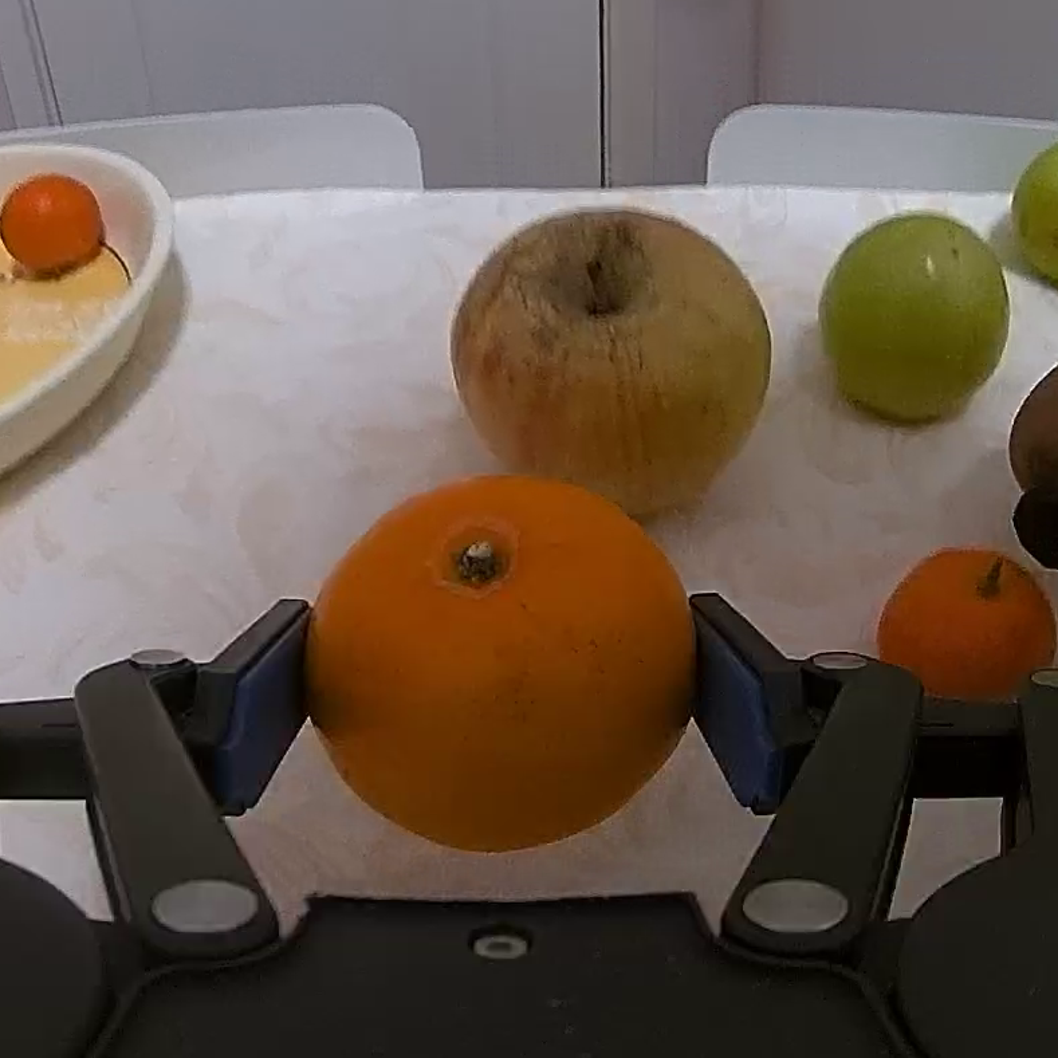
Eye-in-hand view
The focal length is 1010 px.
Raising the minimum range of a depth filter until one of the large orange seen at [503, 638] or the small orange seen at [48, 215] is dropped, which goes first?
Answer:
the large orange
From the camera's view, the small orange seen at [48, 215] is on which side of the large orange seen at [503, 638]: left or right?
Answer:
left
From the camera's view, to catch the small orange seen at [48, 215] before it topples sideways into the large orange seen at [503, 638], put the support on its left or right side?
Answer:
right
